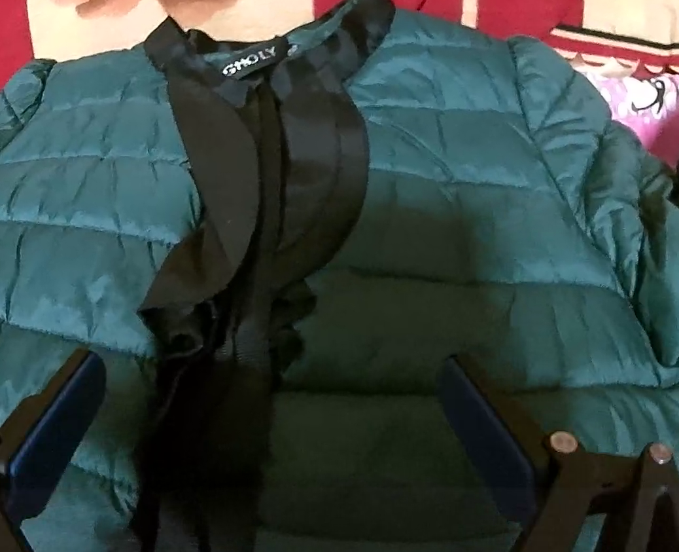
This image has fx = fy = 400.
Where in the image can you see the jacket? 450,197
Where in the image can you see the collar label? 253,67
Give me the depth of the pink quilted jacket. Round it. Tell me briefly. I can't see the pink quilted jacket here.
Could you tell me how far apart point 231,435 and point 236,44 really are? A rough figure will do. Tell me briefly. Close to 247 millimeters.
